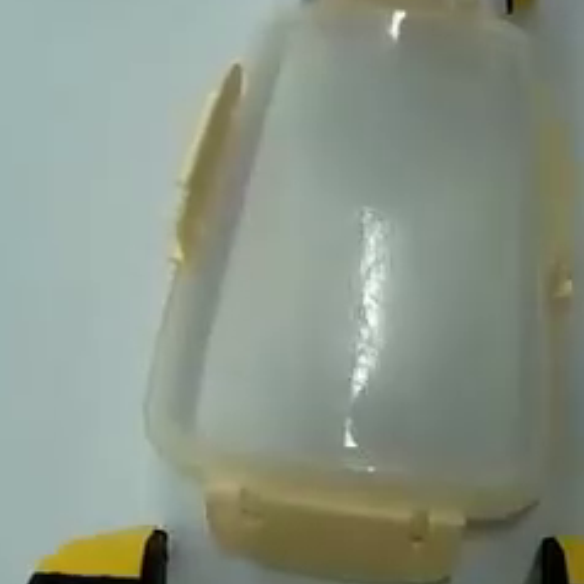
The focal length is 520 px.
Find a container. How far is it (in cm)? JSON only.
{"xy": [354, 376], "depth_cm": 14.0}
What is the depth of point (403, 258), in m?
0.152
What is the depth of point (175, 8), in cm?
20.5
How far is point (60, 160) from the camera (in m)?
0.176
